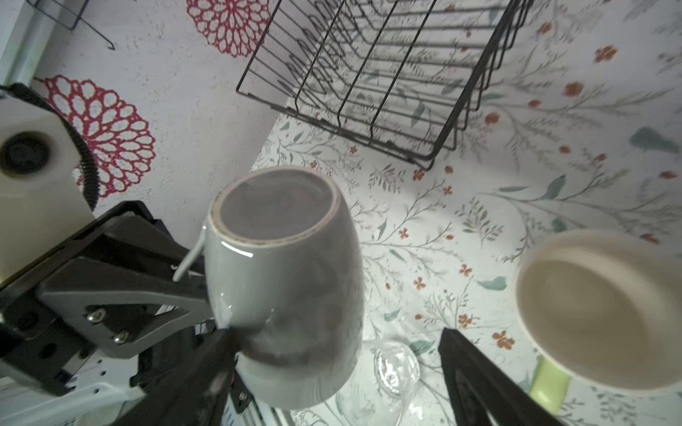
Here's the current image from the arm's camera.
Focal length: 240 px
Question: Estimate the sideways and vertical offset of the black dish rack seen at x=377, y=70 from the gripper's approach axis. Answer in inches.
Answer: right by 3.0 in, up by 3.9 in

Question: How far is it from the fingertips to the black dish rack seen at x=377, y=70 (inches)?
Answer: 17.3 in

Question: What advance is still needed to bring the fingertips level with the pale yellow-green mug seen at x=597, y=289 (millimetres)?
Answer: 91 mm

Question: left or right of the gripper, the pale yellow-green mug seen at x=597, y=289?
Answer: right

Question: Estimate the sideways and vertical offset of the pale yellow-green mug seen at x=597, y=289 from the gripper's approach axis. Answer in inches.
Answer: right by 9.0 in, down by 2.6 in

